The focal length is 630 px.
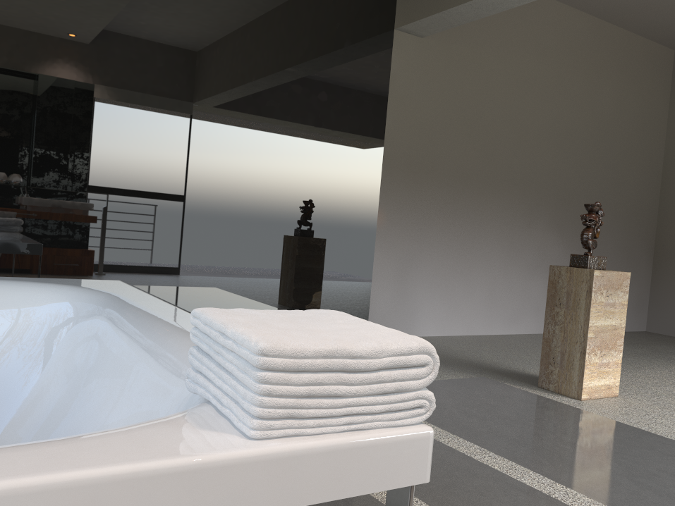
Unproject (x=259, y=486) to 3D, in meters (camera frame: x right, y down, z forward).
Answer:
(-0.10, 0.29, 0.78)

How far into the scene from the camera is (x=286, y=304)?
4.33 meters

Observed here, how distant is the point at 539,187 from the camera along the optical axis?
5611 mm

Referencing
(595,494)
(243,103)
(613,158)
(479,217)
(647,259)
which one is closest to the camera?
(595,494)

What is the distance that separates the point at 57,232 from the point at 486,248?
3.35 metres

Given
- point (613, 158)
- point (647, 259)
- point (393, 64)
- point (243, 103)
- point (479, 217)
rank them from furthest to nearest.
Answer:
point (647, 259)
point (613, 158)
point (479, 217)
point (393, 64)
point (243, 103)

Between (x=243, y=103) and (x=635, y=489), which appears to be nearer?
(x=635, y=489)

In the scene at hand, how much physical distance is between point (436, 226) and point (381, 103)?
1080 mm

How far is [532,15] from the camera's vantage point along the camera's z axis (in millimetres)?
5389

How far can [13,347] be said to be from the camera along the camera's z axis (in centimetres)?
213

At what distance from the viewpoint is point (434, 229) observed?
4.98 metres

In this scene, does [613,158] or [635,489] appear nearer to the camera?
[635,489]

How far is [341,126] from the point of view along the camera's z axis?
4452 mm

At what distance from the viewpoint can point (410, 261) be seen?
16.0 ft

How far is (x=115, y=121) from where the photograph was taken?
3641 millimetres

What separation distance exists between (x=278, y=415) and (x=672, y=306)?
6.66 meters

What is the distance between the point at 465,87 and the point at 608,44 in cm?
194

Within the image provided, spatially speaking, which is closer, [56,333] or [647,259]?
[56,333]

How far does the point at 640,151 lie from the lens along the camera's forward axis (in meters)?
6.37

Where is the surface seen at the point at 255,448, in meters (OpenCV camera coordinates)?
(-0.10, 0.24, 0.78)

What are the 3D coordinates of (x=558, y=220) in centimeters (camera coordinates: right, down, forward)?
(205, -30, 578)

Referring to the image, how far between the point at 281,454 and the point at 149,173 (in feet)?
10.6

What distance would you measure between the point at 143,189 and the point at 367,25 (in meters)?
2.01
